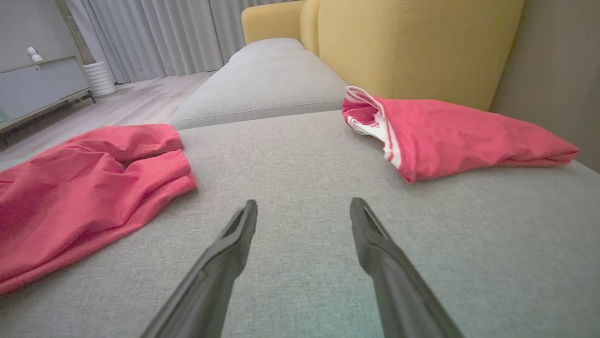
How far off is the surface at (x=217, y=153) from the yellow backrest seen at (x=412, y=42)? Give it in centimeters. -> 48.5 cm
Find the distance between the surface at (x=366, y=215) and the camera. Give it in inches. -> 3.7 in
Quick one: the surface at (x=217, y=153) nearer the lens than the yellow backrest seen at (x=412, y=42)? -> yes
